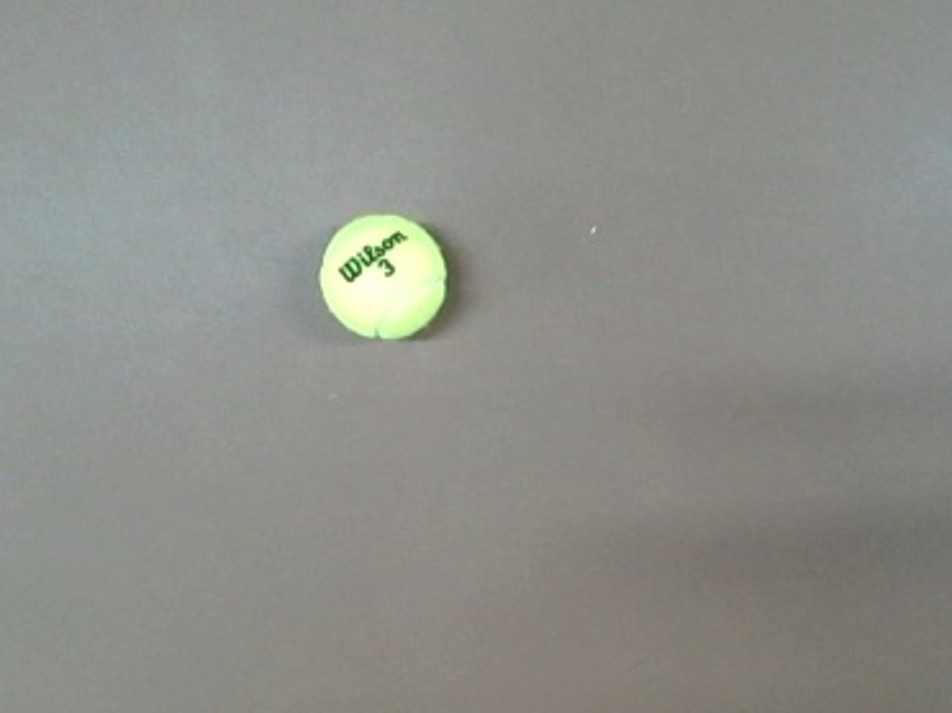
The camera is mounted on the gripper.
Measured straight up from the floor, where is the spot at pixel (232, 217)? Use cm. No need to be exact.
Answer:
0 cm
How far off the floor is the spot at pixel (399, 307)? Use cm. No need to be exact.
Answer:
6 cm
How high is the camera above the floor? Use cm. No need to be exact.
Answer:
60 cm
